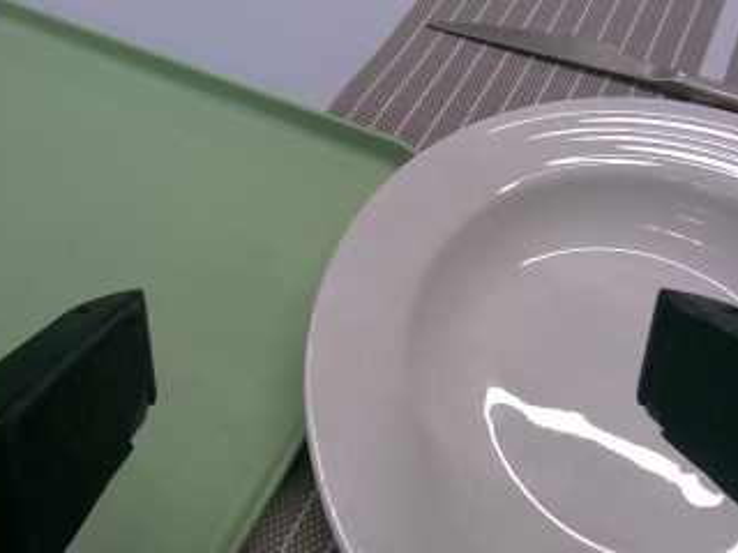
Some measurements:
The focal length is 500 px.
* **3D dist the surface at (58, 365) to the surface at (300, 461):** 12.2 centimetres.
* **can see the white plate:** Yes.
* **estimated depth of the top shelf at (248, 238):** Top shelf not found.
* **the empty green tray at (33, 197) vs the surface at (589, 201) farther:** The empty green tray at (33, 197).
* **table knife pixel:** (607, 63)
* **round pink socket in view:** No.
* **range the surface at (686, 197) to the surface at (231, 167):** 18.9 centimetres.
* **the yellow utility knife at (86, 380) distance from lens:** Not found.
